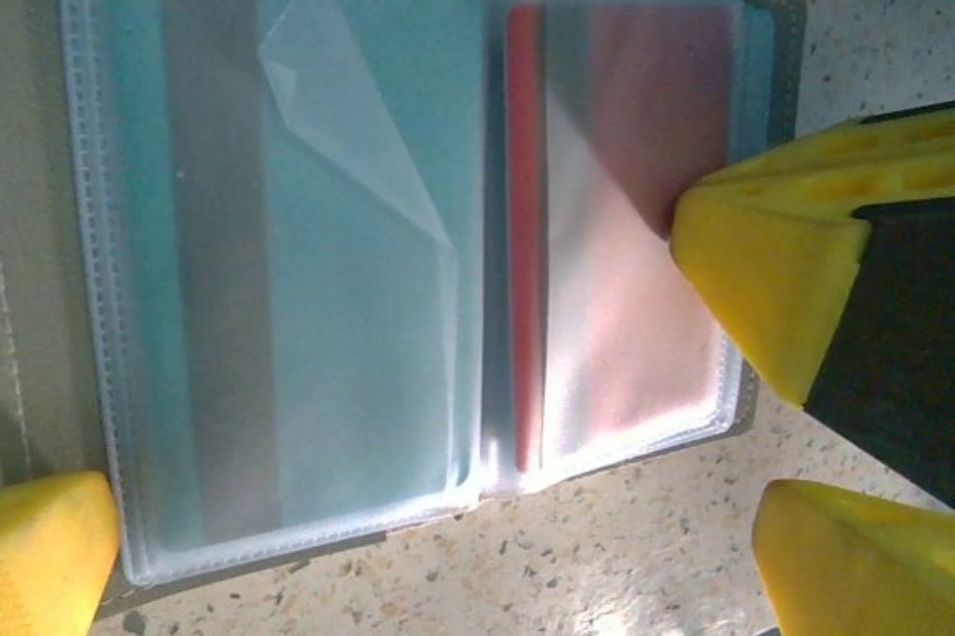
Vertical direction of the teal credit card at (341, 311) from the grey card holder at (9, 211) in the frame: down
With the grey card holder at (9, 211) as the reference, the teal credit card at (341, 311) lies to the right in the picture.
